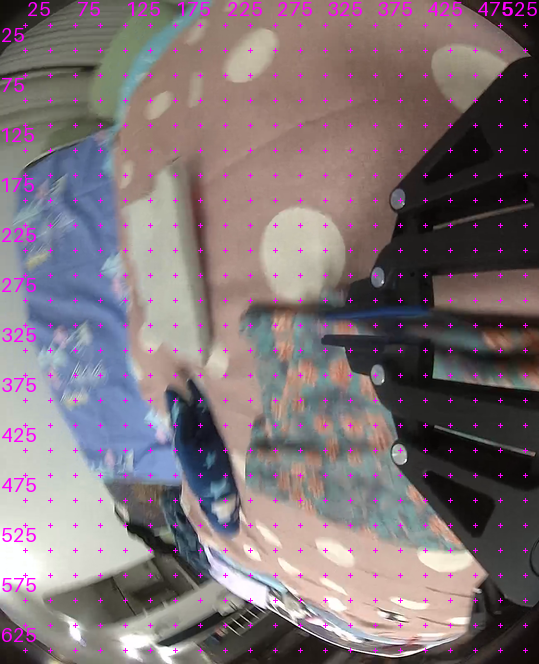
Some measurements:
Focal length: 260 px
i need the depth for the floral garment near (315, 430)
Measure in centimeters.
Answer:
19.4 cm
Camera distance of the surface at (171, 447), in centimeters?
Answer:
88.7 cm
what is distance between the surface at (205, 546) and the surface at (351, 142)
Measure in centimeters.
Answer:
115.0 cm
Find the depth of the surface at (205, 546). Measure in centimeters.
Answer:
70.8 cm
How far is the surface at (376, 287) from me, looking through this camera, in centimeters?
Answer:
8.0 cm
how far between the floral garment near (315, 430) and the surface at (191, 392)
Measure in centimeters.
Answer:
36.0 cm
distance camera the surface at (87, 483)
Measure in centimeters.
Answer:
94.5 cm
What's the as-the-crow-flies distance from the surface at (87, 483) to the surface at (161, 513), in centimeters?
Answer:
44.2 cm
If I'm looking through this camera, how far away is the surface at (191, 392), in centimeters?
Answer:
49.7 cm
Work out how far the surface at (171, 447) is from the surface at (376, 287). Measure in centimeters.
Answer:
101.8 cm
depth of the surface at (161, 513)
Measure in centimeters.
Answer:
103.8 cm
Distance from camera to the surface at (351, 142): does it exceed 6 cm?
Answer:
yes
